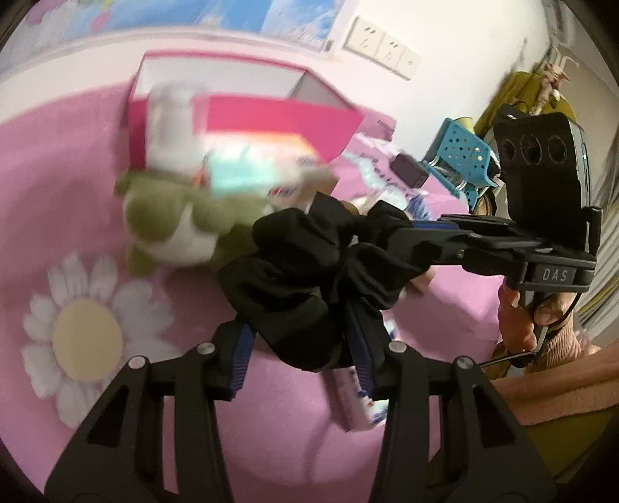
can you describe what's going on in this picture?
a gripper is holding a bunched-up piece of black fabric over a pink surface. behind it there's a clutter of things, including a green and white plush toy and an open pink and white box. someone's hand is visible on the right, near the black device.
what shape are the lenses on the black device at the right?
they're round.
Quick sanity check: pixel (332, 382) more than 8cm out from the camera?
Yes
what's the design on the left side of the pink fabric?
it's a big white daisy with a pale yellow center.
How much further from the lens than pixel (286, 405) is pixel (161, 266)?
2.8cm
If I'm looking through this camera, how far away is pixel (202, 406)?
4.9cm
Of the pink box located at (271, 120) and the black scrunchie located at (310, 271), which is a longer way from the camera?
The pink box
